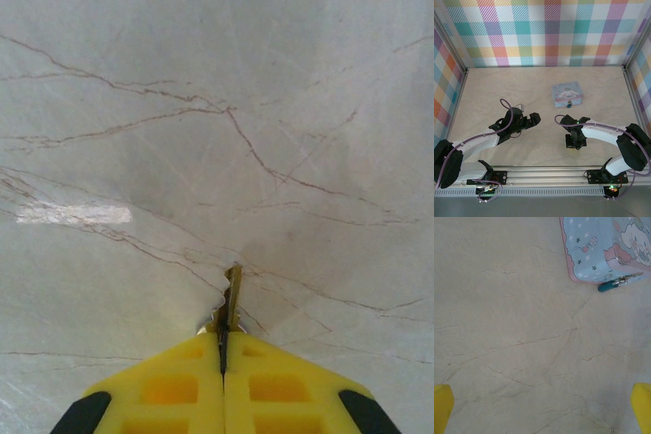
The image puts the thin key at column 230, row 294 at a depth of 0.088 m.
The camera sees the spot at column 328, row 346 at a depth of 0.095 m.
The camera is separated from the spot at column 383, row 277 by 0.084 m.
Taking depth into account, the thin key at column 230, row 294 and the spot at column 35, row 83 are 0.062 m apart.
The spot at column 206, row 394 is at a depth of 0.063 m.
